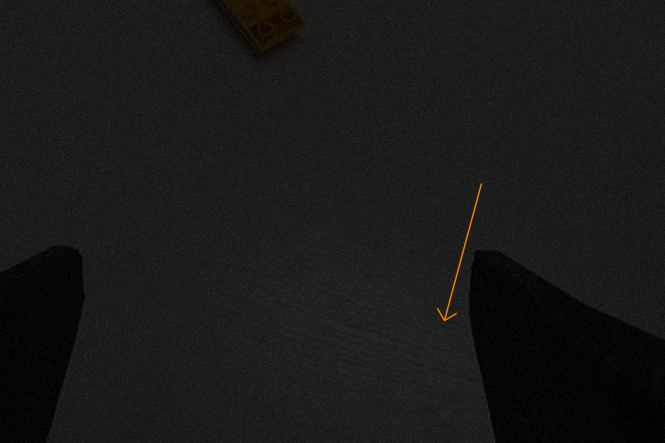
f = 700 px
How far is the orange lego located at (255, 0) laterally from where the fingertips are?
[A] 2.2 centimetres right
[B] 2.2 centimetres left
B
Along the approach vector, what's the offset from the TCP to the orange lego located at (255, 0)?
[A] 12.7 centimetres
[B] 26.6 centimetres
B
